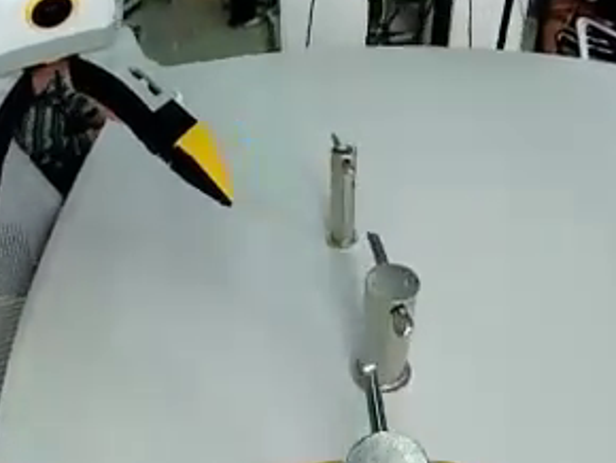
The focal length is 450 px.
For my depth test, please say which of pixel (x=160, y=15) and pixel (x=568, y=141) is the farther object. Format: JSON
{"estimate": "pixel (x=160, y=15)"}
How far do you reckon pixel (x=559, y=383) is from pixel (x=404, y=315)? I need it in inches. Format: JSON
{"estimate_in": 4.1}
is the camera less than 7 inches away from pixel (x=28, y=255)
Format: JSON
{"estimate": false}
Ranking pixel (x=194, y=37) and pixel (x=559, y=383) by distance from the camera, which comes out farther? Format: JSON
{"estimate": "pixel (x=194, y=37)"}
